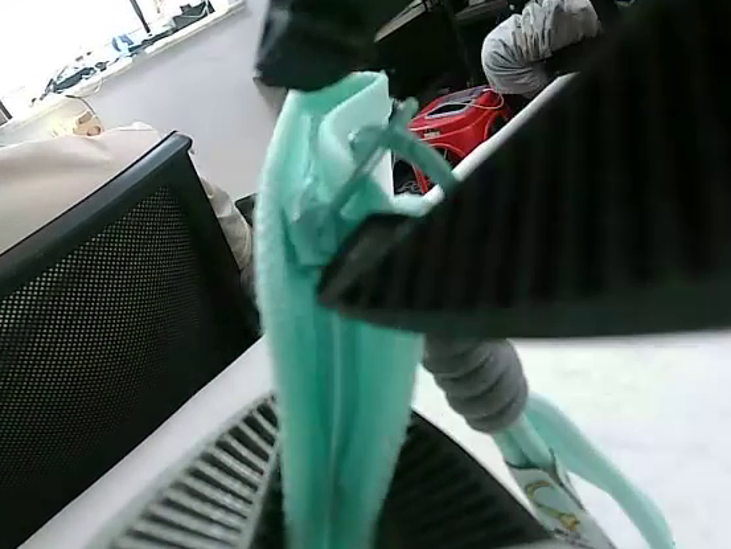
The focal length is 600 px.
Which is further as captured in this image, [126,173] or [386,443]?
[126,173]

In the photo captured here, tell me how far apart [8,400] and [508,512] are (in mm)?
477

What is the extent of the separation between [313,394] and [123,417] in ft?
1.557

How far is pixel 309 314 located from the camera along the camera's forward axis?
95mm

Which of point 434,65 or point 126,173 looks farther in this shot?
point 434,65

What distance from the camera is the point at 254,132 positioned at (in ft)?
8.035

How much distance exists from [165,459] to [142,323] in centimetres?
12.6

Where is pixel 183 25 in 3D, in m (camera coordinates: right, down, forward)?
(-0.717, -0.977, 2.341)

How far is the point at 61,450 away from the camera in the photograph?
1.603 feet

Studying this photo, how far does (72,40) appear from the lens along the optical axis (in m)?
2.136

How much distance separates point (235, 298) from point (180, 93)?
1913mm

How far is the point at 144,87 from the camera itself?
2.200 metres

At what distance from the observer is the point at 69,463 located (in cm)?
49.7

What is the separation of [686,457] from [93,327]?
0.424 m

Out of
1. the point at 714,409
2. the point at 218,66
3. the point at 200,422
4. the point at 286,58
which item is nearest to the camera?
the point at 286,58

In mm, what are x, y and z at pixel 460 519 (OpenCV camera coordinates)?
(14, 35, 86)

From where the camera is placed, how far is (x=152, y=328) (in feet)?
1.692

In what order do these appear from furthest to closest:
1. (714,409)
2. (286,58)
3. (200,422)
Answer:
(200,422), (714,409), (286,58)

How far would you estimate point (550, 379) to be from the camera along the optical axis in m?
0.317

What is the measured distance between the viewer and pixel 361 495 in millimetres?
94

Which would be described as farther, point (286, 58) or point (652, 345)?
point (652, 345)

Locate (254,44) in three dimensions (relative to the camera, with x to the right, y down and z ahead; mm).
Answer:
(-452, -937, 2426)
